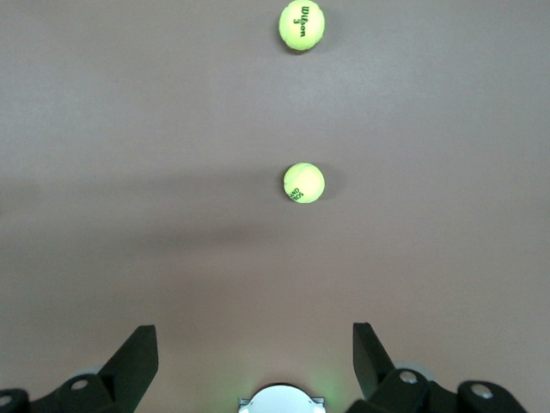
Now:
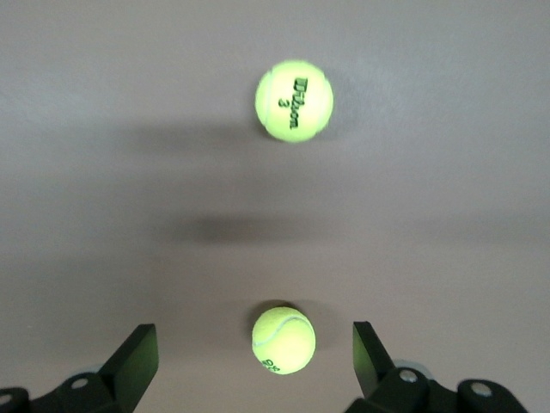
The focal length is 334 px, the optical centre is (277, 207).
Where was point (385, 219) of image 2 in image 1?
[363, 101]
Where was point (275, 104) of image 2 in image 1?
[291, 22]
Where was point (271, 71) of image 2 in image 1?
[287, 5]
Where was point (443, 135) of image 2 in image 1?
[393, 43]
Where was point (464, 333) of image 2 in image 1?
[422, 178]
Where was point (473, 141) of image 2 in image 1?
[412, 45]
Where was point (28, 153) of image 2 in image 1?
[138, 76]
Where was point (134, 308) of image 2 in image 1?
[205, 177]
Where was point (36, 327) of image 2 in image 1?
[140, 197]
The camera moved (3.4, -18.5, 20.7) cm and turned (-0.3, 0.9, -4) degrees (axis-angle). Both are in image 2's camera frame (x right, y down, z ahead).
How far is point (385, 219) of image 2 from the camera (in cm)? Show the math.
In image 1: (363, 101)
Lens distortion: small
Without the rotation = (363, 101) rotated by (0.3, -0.9, 4) degrees = (365, 106)
Parallax in y = 106 - 219 = -113 px
Pixels from centre = 106 - 207 = -101 px
Depth = (focal length * move down - pixels from centre * move ahead) / parallax = (334 * (-18.5) - (-101) * 20.7) / (-113) = (-6179 - (-2090.7)) / (-113) = -4088.3 / (-113) = 36.2 cm
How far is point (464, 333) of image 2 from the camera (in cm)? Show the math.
In image 1: (422, 178)
Lens distortion: small
Without the rotation = (422, 178) rotated by (0.3, -0.9, 4) degrees = (418, 186)
Parallax in y = 186 - 333 = -147 px
Pixels from centre = 186 - 207 = -21 px
Depth = (focal length * move down - pixels from centre * move ahead) / parallax = (334 * (-18.5) - (-21) * 20.7) / (-147) = (-6179 - (-434.7)) / (-147) = -5744.3 / (-147) = 39.1 cm
